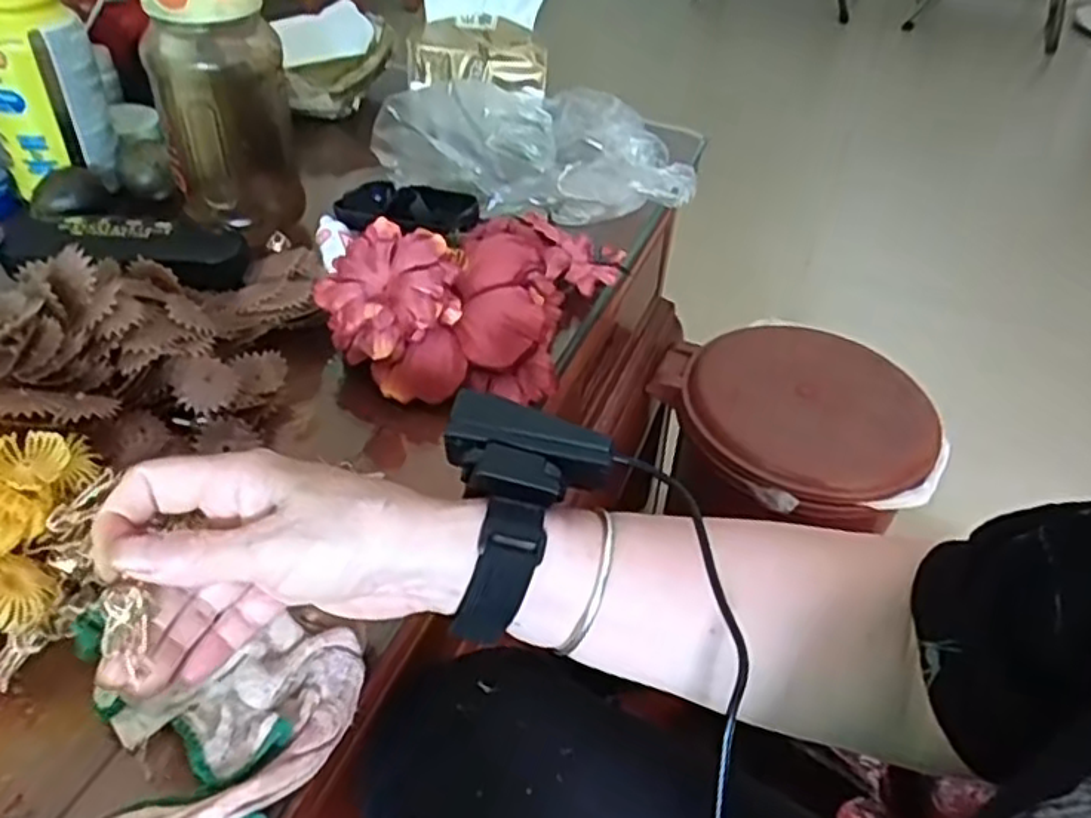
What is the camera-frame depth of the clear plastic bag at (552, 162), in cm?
65.5
